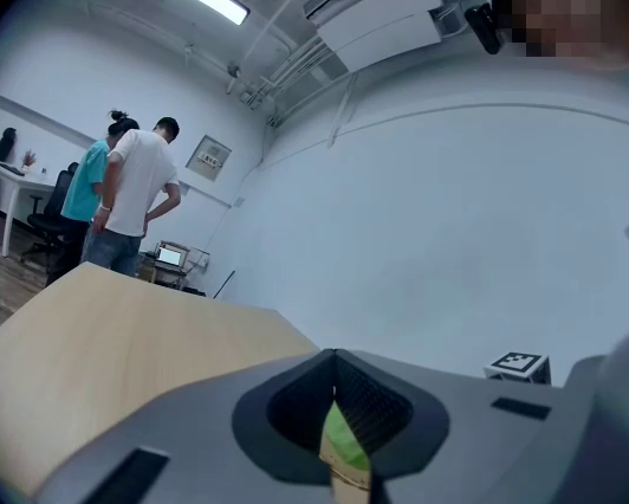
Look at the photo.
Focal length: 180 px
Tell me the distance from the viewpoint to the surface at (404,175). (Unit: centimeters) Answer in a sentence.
The surface at (404,175) sits 75.7 cm from the camera.
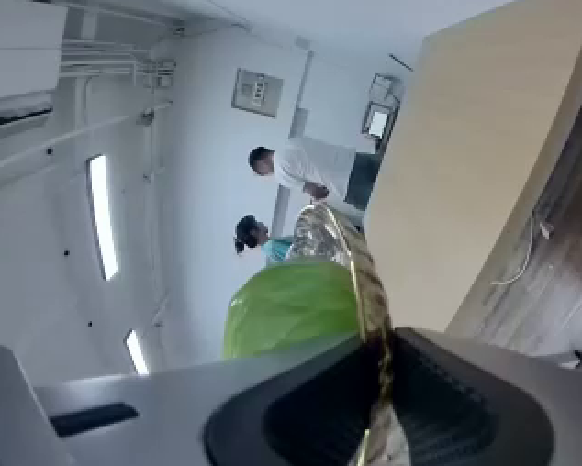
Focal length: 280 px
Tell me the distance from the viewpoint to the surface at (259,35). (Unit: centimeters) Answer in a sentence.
The surface at (259,35) sits 268.7 cm from the camera.
